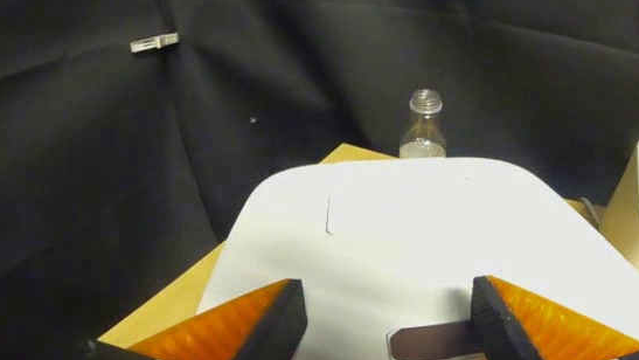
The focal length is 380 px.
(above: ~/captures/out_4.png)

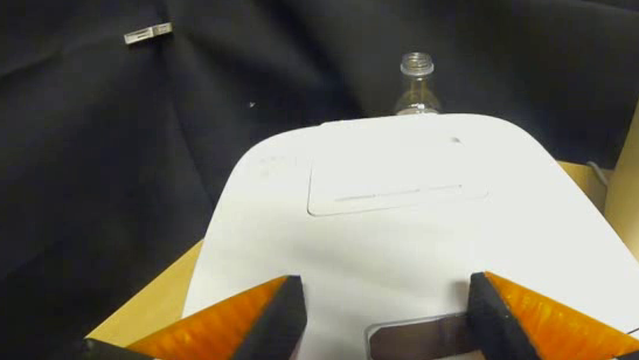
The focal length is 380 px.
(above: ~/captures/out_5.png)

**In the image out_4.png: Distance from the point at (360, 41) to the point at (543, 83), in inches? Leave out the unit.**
12.0

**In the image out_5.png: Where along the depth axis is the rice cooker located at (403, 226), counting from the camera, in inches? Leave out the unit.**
8.6

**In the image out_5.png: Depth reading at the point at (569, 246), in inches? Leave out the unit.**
7.0

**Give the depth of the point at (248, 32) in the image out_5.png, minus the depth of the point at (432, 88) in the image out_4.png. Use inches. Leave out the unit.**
4.1

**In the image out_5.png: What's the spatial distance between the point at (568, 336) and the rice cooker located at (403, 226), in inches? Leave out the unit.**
5.2

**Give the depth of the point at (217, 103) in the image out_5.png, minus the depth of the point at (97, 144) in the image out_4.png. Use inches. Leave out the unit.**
4.8

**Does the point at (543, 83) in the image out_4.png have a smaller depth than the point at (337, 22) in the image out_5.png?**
Yes

